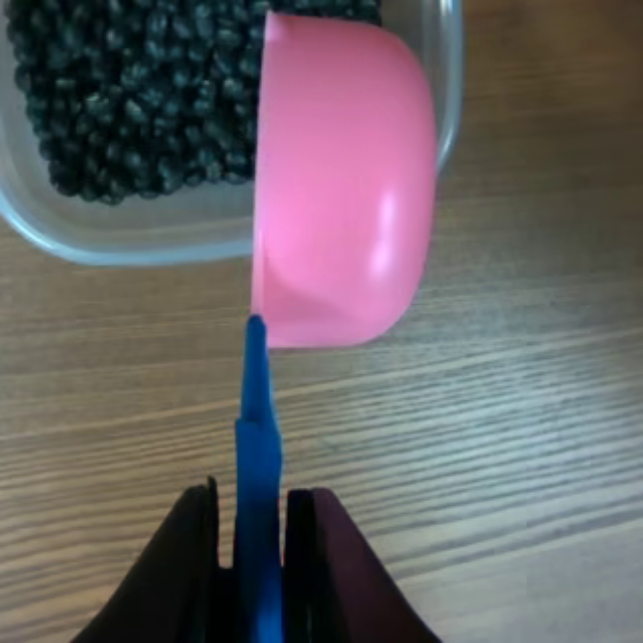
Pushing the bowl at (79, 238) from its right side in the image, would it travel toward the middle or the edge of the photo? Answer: the edge
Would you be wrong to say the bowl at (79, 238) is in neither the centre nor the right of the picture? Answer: no
